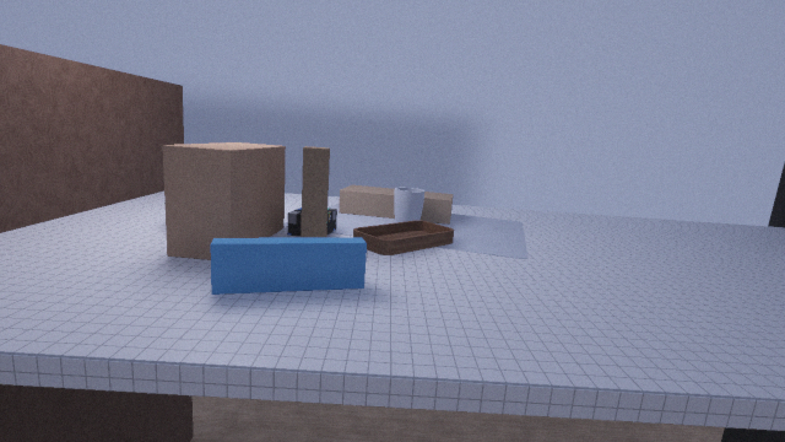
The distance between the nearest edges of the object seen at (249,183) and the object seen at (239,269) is 89 mm.
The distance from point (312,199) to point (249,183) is 97 mm.
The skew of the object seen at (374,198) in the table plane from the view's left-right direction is 10°.
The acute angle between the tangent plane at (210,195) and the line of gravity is 0°.
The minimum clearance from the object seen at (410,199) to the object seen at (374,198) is 16 mm.
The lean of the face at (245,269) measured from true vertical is 0°.
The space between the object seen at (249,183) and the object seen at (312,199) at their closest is 58 mm.
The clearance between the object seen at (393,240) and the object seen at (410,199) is 38 mm.
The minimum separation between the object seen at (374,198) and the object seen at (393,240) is 106 mm.
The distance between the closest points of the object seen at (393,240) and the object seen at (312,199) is 44 mm.
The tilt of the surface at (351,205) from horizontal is 90°.
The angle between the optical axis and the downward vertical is 78°.
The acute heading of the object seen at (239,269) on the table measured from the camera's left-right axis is 16°.
